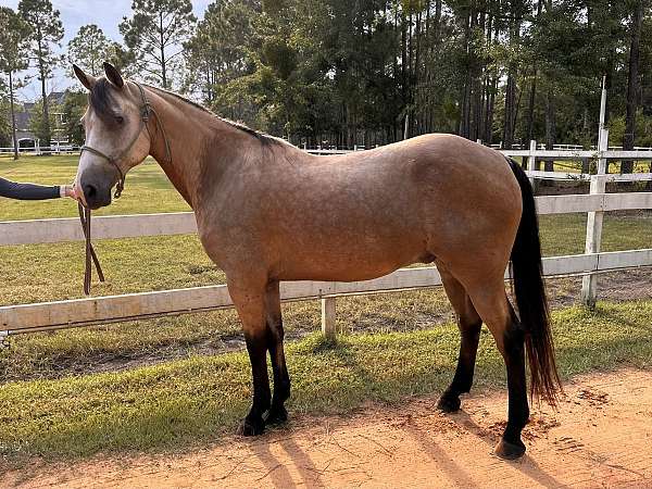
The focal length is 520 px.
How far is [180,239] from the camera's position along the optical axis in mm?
9680

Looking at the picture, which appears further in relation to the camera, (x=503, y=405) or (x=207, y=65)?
(x=207, y=65)

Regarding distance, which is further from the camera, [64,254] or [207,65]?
[207,65]

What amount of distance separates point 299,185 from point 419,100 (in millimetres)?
25618

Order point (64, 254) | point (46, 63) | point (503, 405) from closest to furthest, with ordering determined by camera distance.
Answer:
1. point (503, 405)
2. point (64, 254)
3. point (46, 63)

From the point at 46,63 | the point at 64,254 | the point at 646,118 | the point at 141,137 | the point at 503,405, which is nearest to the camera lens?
the point at 141,137

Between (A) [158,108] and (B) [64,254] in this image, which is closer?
(A) [158,108]

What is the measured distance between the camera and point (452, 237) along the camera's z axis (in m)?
2.78

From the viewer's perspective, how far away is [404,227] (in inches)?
112

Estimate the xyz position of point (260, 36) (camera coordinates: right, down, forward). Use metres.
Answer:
(-4.11, -13.02, 32.69)

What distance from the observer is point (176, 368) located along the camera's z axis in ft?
12.9

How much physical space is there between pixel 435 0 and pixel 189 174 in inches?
970

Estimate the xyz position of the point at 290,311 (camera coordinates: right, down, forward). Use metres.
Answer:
(-0.37, 0.70, 5.47)

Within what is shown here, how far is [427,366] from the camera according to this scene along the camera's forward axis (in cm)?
399

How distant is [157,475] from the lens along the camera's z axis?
2.68m

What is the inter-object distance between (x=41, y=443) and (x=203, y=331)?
2.00m

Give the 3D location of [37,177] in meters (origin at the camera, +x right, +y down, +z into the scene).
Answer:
(-12.62, -2.92, 22.86)

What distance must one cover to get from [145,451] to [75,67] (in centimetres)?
209

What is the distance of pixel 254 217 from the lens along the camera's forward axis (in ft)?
9.46

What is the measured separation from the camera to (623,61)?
1571 centimetres

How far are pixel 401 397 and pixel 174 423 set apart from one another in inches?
58.5

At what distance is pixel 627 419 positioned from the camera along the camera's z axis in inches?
126

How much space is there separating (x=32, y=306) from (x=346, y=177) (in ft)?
8.04
